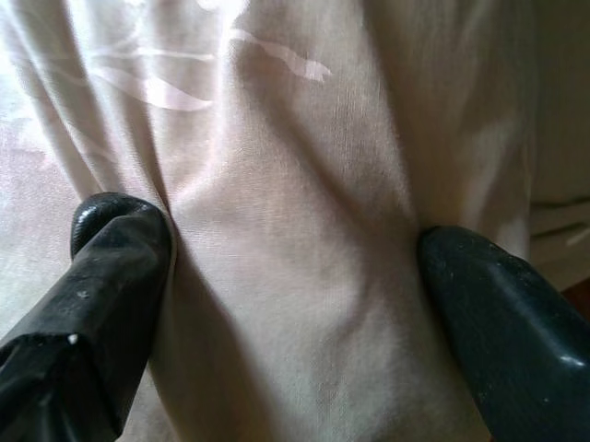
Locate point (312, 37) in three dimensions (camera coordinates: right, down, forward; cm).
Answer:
(0.6, -4.1, 8.4)

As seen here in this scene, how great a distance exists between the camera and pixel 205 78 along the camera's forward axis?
86mm

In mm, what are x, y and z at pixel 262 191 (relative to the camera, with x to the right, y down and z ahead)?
(-6, -6, 83)

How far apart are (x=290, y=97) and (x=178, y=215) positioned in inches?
1.54

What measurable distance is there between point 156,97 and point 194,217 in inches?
1.24

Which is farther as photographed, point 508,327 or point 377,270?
point 377,270

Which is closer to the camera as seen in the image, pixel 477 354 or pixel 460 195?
pixel 477 354

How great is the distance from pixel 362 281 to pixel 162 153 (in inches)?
2.26

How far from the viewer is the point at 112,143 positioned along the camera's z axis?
9.2 cm

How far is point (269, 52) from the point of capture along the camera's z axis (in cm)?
8.4

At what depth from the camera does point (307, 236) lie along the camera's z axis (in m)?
0.082

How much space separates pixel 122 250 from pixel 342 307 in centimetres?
4.8

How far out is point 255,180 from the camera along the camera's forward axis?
0.083 m

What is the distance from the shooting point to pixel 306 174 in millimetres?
82

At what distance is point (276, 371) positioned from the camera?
3.20 inches

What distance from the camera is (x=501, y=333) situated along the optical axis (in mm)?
65

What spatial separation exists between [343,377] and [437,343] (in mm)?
24

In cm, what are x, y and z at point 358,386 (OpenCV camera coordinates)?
(1.5, 3.7, 8.0)

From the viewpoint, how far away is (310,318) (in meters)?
0.081

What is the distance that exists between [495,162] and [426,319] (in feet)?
0.159
